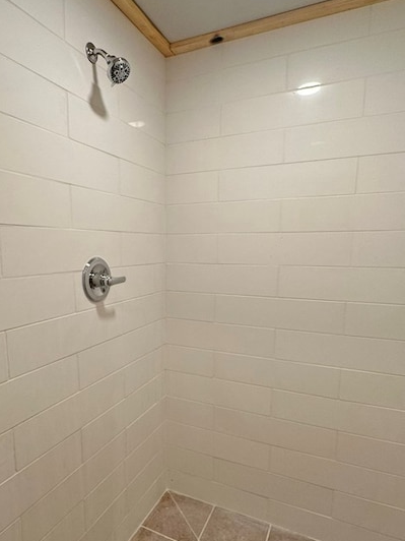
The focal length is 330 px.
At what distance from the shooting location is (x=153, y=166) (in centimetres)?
154

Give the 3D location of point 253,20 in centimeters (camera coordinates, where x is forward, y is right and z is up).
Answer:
(143, 19, 96)

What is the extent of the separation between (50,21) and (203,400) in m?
1.57

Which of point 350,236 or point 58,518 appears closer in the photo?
point 58,518

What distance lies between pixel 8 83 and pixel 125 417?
4.00 feet

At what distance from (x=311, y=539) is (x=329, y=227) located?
138cm

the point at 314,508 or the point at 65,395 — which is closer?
the point at 65,395

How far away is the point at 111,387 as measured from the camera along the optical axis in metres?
1.25

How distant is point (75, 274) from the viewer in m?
1.07

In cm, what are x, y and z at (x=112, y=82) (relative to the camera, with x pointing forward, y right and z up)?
(122, -33, 66)

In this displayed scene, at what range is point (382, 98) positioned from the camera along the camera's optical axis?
1345 millimetres

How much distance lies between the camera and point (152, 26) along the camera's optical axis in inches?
55.8

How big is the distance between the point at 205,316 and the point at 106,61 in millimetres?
1086

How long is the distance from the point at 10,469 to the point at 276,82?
1.65 metres

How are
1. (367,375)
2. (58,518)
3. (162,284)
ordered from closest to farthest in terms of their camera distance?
(58,518)
(367,375)
(162,284)

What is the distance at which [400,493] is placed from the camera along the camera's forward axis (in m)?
1.36

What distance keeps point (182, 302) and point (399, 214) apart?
3.11 feet

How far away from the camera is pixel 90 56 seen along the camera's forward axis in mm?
1104

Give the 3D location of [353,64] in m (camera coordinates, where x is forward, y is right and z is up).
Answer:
(1.37, 0.55, 0.74)

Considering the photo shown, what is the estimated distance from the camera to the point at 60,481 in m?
0.99

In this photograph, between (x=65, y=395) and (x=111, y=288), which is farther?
(x=111, y=288)

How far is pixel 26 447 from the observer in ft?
2.88

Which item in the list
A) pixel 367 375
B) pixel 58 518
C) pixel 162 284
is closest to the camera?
pixel 58 518
